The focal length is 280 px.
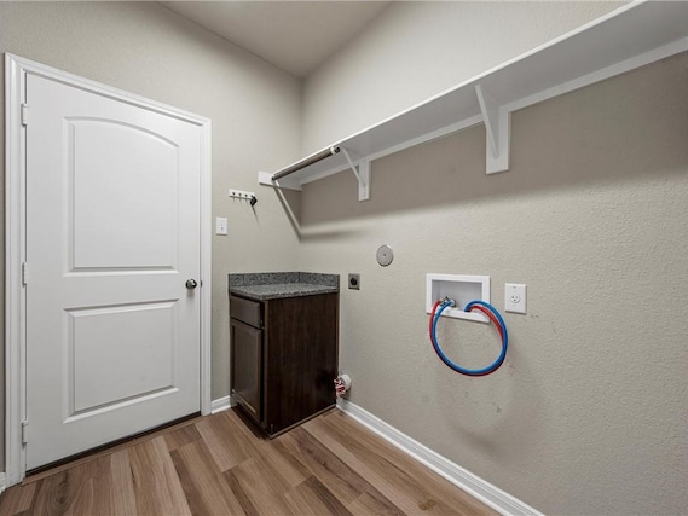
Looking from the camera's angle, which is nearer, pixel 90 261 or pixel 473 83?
pixel 473 83

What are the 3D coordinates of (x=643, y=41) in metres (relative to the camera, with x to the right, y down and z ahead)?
(0.90, -0.65, 0.86)

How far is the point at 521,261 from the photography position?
114cm

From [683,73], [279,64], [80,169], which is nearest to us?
[683,73]

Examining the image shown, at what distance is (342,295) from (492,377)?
39.1 inches

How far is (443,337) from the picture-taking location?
4.49ft

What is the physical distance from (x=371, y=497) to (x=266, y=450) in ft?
1.99

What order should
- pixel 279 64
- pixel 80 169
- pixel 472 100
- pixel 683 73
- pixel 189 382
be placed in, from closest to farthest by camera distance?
pixel 683 73 → pixel 472 100 → pixel 80 169 → pixel 189 382 → pixel 279 64

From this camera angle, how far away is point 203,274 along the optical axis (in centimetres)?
181

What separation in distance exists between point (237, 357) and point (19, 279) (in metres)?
1.14

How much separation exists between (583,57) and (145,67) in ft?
6.96

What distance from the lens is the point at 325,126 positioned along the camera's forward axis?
6.88 ft

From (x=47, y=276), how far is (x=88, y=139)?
0.73m

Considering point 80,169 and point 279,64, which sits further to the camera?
point 279,64

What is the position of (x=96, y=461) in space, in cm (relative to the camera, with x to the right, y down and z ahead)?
(-127, 104, 138)

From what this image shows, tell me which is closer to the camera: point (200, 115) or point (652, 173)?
point (652, 173)

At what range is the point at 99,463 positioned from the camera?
1.37 metres

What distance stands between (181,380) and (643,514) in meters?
2.14

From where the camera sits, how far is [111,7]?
4.88 ft

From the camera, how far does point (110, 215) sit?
1.48 metres

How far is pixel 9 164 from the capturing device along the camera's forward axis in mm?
1209

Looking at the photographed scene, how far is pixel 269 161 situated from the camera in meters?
2.13

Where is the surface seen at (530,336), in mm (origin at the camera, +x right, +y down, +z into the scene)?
(736, 312, 1120)
